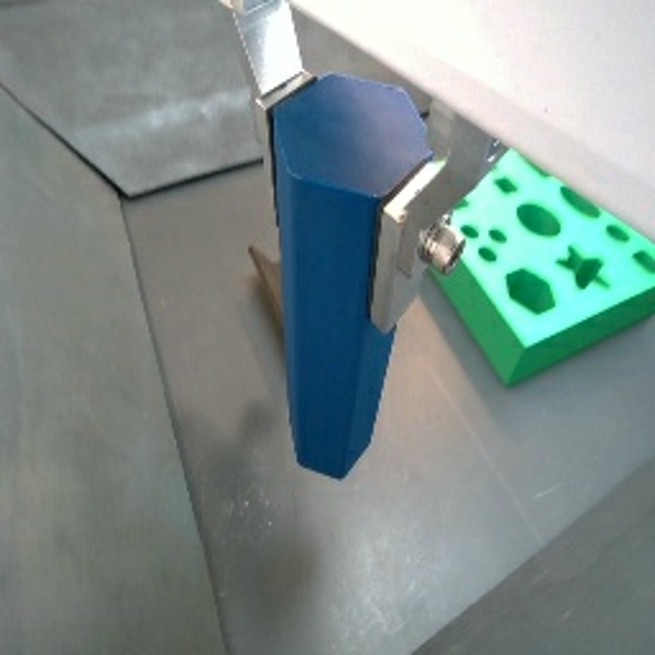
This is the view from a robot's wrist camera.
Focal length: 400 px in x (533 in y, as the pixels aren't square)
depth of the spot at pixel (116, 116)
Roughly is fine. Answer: 53 cm
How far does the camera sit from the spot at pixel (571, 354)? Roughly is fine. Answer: 43 cm
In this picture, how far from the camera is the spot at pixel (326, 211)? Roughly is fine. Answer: 12 cm
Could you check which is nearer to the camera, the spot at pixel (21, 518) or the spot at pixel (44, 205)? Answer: the spot at pixel (21, 518)
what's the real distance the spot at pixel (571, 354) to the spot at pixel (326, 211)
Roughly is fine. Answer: 42 cm
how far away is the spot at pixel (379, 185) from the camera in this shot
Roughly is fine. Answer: 11 cm
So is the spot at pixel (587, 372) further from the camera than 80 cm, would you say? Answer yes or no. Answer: no
